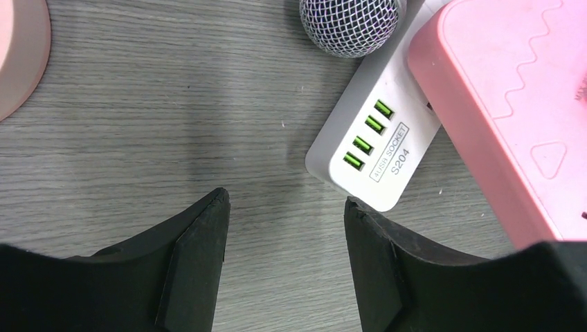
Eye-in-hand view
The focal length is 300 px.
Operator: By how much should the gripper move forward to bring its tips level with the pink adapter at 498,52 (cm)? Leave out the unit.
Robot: 2.7
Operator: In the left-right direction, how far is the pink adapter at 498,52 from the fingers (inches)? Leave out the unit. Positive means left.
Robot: -3.3
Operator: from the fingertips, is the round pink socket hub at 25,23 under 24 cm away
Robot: yes
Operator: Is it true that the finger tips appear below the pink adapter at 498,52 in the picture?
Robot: yes
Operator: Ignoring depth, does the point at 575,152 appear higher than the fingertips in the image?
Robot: yes
